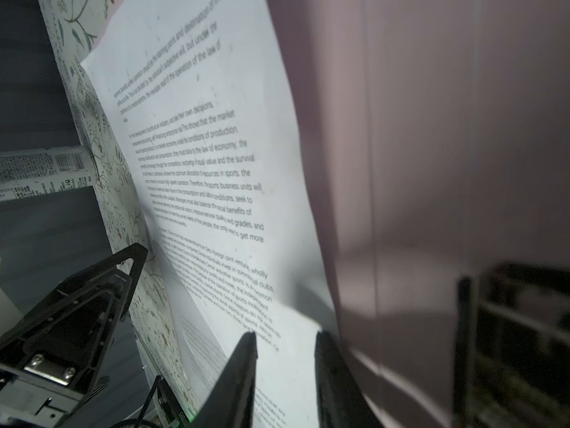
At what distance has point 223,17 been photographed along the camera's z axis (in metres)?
0.07

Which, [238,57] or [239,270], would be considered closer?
[238,57]

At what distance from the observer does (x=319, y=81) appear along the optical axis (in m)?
0.06

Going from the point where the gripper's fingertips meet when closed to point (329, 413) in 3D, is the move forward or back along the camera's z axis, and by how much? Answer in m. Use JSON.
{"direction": "back", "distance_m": 0.020}

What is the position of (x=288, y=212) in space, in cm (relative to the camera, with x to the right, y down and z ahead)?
(0.1, 0.0, 8.5)

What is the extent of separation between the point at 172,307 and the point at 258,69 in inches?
9.69

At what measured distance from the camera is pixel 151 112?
13.8 centimetres

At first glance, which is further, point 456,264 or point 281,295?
point 281,295

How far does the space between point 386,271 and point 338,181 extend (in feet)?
0.09

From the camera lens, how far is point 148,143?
6.24 inches

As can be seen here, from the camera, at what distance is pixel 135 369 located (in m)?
0.62

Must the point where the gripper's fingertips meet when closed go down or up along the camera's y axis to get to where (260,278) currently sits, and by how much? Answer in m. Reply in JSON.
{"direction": "up", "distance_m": 0.021}

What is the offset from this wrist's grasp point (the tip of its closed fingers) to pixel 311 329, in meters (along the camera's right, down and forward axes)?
(0.011, -0.005, 0.002)

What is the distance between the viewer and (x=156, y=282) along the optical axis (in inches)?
10.92

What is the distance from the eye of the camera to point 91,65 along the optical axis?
20.9cm

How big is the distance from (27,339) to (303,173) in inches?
8.29

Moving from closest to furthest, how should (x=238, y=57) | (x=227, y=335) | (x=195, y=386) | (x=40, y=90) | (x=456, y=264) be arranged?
1. (x=456, y=264)
2. (x=238, y=57)
3. (x=227, y=335)
4. (x=195, y=386)
5. (x=40, y=90)

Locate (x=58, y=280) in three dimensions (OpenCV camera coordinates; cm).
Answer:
(-43.4, 12.0, 46.6)

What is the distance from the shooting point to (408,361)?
0.07 m

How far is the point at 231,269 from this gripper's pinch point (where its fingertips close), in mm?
49

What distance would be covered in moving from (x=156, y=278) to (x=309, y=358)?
0.23 meters

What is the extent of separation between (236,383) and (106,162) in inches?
12.92

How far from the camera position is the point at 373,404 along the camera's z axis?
0.276ft

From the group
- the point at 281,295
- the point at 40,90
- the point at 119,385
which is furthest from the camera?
the point at 119,385

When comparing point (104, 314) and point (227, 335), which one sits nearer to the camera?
point (227, 335)

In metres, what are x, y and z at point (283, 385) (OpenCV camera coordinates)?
(-0.001, 0.084, 0.127)
